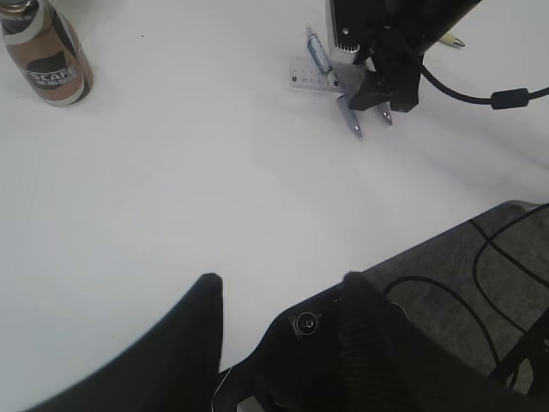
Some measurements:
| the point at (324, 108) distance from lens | 48.8 centimetres |
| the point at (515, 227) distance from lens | 135.4 centimetres |
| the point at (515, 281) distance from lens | 130.0 centimetres |
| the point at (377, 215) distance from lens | 46.8 centimetres |
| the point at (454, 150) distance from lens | 50.8 centimetres |
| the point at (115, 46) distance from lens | 45.6 centimetres |
